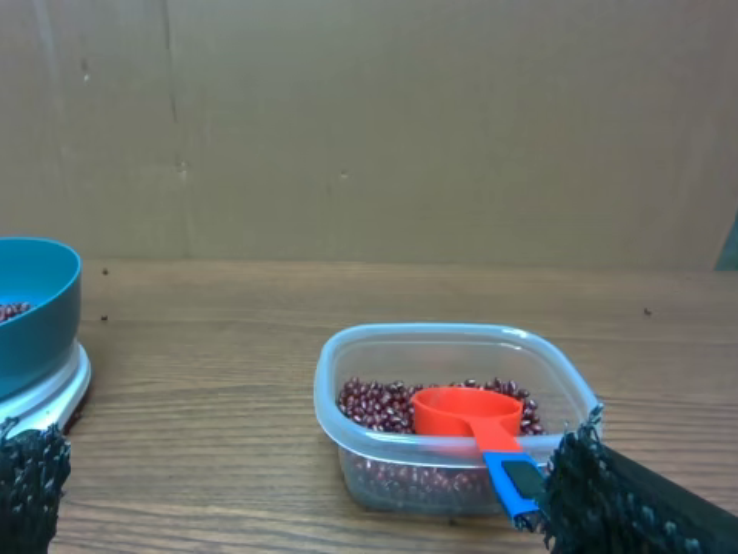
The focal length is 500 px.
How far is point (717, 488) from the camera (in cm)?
31.4
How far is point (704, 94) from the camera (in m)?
0.534
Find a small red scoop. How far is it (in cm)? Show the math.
Position in the image: (492, 425)
Edge pixels: (415, 417), (519, 421)
Apparent size = √((519 − 415)² + (421 − 417)²) = 104 px
Actual size ≈ 5.8 cm
Depth = focal length × actual size ÷ apparent size = 500 × 5.8 ÷ 104 = 27.9 cm
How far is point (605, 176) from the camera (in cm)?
57.6
